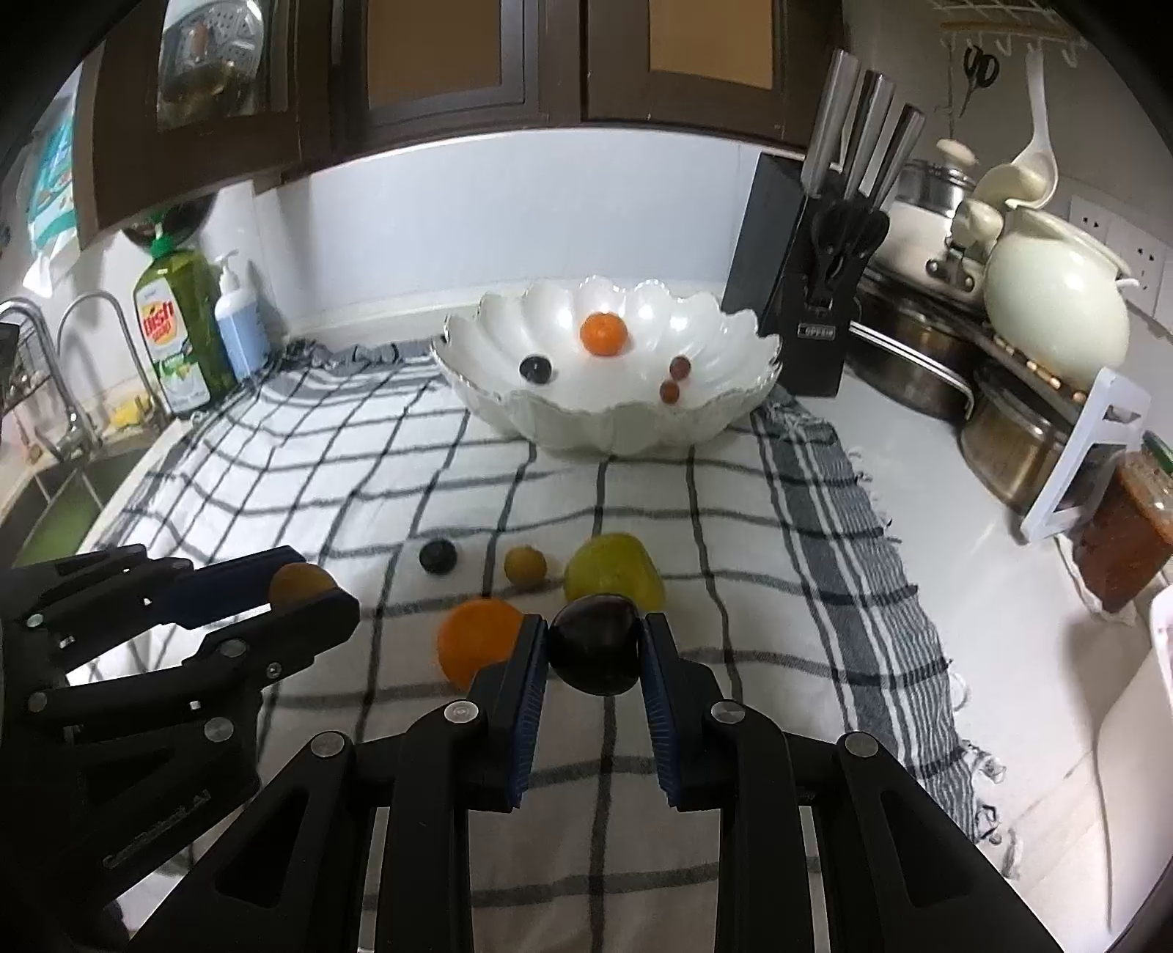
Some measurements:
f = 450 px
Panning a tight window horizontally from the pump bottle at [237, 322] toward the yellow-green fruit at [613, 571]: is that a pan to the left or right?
right
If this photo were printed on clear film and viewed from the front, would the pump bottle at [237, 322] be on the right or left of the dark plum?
left
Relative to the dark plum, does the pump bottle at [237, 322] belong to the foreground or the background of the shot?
the background
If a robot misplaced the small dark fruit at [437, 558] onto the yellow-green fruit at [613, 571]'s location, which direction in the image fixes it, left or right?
left
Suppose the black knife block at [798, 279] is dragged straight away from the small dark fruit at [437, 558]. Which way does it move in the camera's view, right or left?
right
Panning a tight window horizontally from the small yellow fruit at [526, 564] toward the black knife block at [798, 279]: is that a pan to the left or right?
right
